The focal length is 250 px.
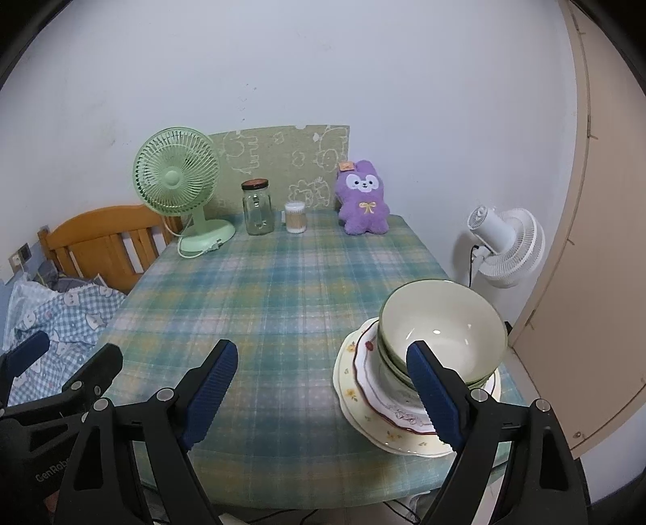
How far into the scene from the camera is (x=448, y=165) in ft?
2.230

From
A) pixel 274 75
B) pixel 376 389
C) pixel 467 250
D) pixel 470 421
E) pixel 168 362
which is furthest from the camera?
pixel 467 250

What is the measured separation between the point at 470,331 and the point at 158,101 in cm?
92.3

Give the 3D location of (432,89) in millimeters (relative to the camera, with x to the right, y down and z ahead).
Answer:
(333, -563, 535)

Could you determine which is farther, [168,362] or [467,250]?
[467,250]

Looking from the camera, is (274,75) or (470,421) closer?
(470,421)

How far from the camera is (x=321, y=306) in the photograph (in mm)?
418

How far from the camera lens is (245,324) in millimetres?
383

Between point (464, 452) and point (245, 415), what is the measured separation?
0.898ft

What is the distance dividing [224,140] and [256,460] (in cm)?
75.0

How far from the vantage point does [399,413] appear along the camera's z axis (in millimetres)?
212

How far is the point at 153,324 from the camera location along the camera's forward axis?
0.371m

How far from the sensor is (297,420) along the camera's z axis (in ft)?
0.835

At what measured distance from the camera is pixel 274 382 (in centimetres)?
29.8

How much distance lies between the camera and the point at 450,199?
0.747 m

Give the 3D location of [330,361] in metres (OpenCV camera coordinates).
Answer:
(0.013, 0.115, 0.327)

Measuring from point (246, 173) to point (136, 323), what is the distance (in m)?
0.517
